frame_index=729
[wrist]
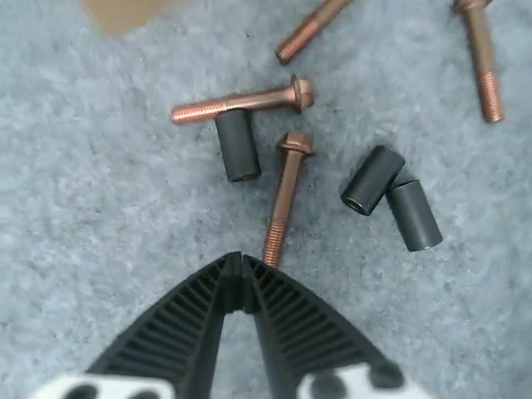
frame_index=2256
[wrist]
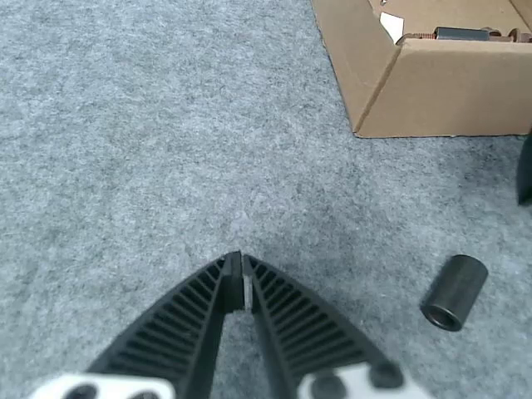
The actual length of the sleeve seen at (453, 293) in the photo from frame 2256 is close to three centimetres.
